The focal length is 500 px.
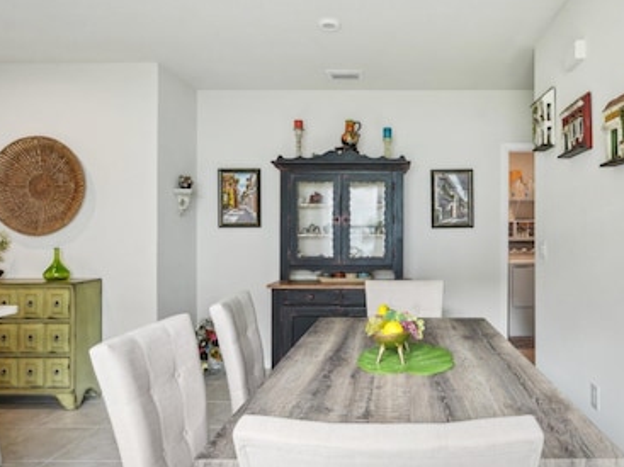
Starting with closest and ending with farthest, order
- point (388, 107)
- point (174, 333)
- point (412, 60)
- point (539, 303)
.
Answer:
1. point (174, 333)
2. point (539, 303)
3. point (412, 60)
4. point (388, 107)

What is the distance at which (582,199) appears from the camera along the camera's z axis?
2.38 m

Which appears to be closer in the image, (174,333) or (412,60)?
(174,333)

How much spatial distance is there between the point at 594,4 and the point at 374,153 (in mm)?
2420

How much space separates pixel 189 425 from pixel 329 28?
2477 mm

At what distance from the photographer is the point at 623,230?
1.92m

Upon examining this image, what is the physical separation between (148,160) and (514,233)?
153 inches

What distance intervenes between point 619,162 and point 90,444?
125 inches

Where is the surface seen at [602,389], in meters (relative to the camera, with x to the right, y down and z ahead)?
(1.36, 0.73, 2.13)

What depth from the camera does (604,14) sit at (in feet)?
6.89

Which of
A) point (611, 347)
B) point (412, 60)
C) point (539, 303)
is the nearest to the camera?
point (611, 347)

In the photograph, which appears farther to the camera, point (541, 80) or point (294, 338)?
point (294, 338)

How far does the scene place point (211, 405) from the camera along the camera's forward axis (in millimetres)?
3549

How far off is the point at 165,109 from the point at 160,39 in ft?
2.36

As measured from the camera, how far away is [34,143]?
4.21 meters

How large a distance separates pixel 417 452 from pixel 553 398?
0.78m

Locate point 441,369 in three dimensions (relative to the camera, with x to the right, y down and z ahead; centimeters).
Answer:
(43, 44, 157)

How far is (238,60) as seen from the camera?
3.87 m

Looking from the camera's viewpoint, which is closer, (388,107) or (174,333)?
(174,333)

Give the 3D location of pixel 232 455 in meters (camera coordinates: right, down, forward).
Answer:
(-0.16, 0.46, 1.08)

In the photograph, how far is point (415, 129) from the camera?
4.42 m

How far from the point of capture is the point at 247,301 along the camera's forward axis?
91.2 inches

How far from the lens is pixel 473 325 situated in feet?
7.54
